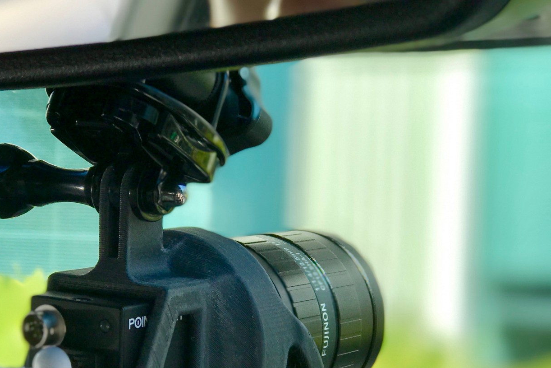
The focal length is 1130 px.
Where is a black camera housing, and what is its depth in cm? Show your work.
Location: (178, 343)
Endpoints: (33, 304), (323, 367)
Size in pixels = √((323 − 33)² + (367 − 304)²) = 297 px
Actual size ≈ 6.8 cm
Distance from the camera = focal length × actual size ÷ size in pixels = 1130 × 6.8 ÷ 297 = 25.9 cm
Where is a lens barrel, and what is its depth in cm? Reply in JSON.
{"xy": [326, 298], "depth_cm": 30.3}
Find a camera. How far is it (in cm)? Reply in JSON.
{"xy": [178, 286], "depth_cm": 25.1}
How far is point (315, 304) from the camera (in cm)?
29.7
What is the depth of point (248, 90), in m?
0.277
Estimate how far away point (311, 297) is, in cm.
29.6
